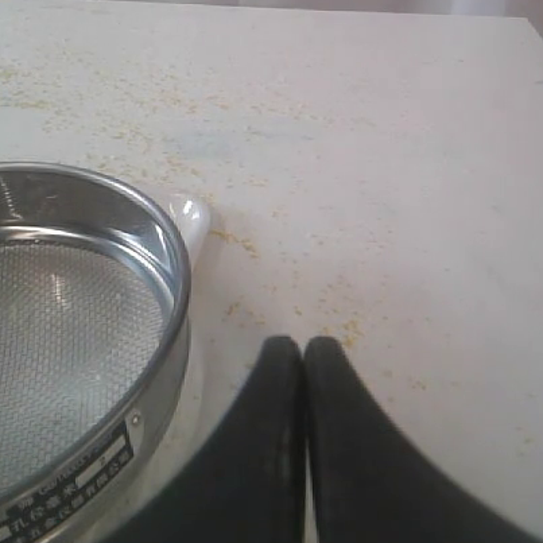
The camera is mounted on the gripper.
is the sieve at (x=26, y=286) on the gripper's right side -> no
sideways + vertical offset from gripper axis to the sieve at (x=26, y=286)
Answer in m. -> Go 0.135 m to the left and 0.083 m down.
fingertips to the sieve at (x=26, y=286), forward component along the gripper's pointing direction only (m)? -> The sieve at (x=26, y=286): 0.210 m.
